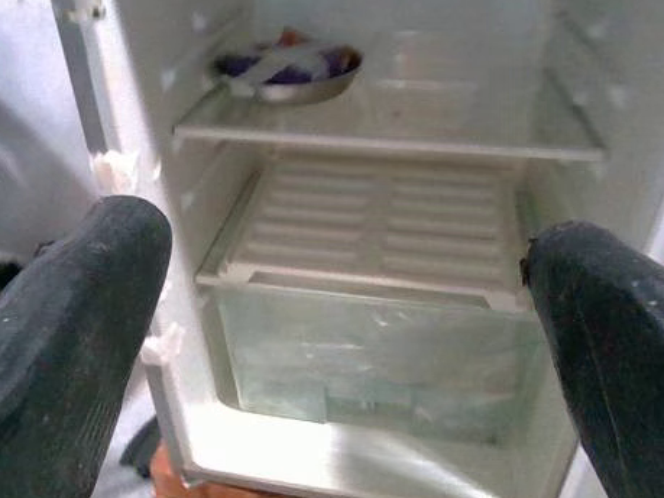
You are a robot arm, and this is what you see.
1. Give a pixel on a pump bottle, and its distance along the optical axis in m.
I can't answer that: there isn't a pump bottle in the photo.
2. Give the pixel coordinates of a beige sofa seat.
This photo doesn't show any beige sofa seat.
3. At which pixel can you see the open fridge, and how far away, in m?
<413, 233>, 0.635 m
